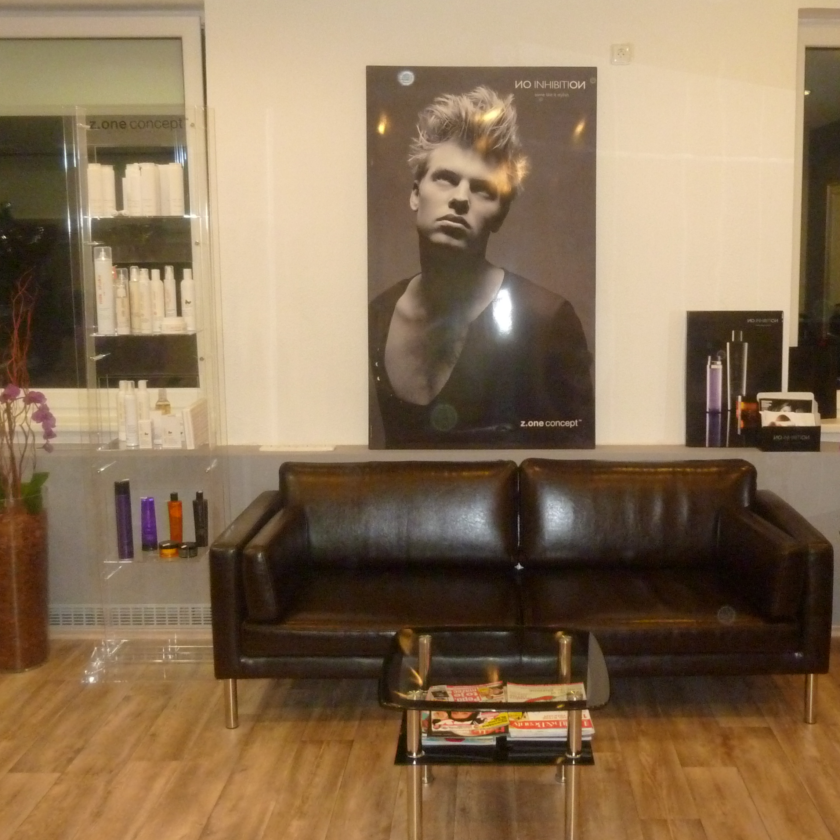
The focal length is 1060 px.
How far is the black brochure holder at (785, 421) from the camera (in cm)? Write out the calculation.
Edges: (760, 421), (819, 421)
Actual size: about 24.1 cm
Size in the image = 819 - 760 = 59 px
Depth = focal length * actual size / size in the image = 1060 * 24.1 / 59 = 433.0 cm
